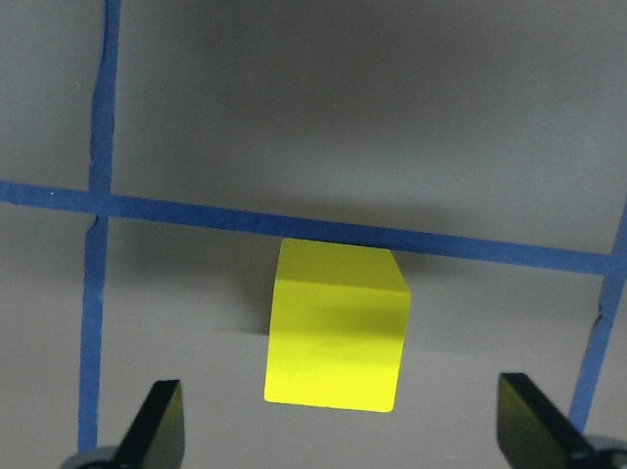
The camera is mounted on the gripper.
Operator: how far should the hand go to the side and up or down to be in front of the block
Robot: Correction is 0.1 inches to the right and 0.8 inches up.
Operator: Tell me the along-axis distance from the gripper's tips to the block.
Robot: Around 1.1 inches forward.
